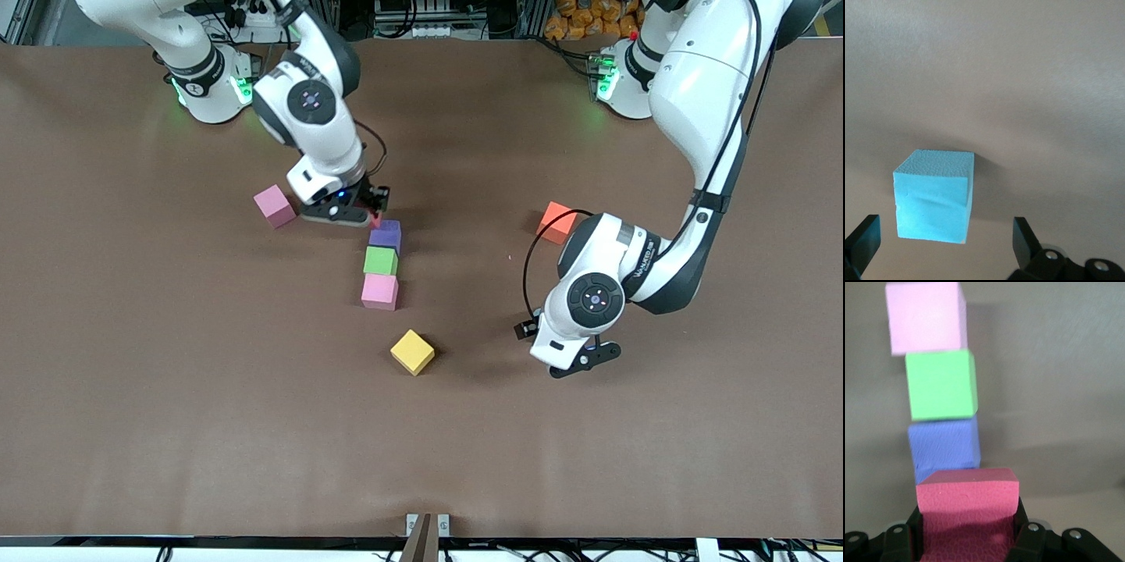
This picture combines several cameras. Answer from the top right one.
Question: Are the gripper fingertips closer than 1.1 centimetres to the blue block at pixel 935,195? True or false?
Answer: False.

